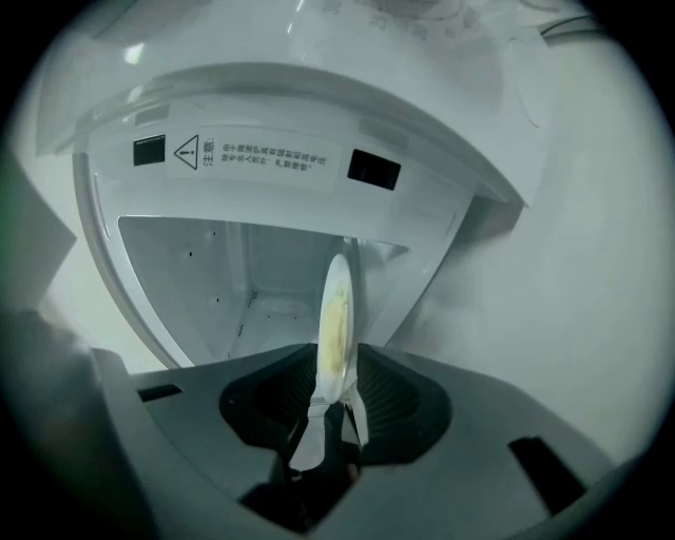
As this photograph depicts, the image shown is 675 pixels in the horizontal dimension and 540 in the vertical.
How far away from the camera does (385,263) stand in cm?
10.5

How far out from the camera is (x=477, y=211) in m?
0.08

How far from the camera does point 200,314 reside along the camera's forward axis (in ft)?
0.56

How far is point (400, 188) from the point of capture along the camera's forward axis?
2.52 inches

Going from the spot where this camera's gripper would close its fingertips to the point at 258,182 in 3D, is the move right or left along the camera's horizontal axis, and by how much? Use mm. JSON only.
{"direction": "left", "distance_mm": 24}

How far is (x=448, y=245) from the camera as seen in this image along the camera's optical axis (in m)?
0.08

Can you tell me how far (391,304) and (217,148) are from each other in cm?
12.8

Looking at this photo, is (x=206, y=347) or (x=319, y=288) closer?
(x=206, y=347)

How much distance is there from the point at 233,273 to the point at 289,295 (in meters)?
0.16

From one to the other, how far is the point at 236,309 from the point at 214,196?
0.31m

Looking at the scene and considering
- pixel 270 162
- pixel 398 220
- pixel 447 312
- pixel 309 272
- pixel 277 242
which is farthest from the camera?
pixel 309 272

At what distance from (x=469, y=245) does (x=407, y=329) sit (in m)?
0.09

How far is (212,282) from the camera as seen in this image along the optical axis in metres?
0.21

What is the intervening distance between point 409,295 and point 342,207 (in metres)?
0.08

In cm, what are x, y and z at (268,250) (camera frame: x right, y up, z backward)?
(-14.5, 3.5, -32.7)

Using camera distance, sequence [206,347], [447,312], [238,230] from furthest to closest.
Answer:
[238,230]
[206,347]
[447,312]

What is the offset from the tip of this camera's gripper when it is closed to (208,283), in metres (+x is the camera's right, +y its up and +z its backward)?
(-0.180, 0.029, -0.090)

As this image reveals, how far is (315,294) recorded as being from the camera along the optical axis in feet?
1.30

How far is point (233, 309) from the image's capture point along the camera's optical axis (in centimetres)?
28.2

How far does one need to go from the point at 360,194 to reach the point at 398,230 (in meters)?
0.03

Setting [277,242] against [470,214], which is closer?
[470,214]

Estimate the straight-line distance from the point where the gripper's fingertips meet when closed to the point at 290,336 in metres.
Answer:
0.26

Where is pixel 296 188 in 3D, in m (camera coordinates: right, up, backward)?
(-0.016, 0.032, -0.059)

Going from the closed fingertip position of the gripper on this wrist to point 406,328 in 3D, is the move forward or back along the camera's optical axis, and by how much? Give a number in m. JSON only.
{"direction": "forward", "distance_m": 0.027}

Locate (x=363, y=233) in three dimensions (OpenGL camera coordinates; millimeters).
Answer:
(13, 16, -75)

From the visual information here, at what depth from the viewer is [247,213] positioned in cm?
6.2

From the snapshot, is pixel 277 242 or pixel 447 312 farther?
pixel 277 242
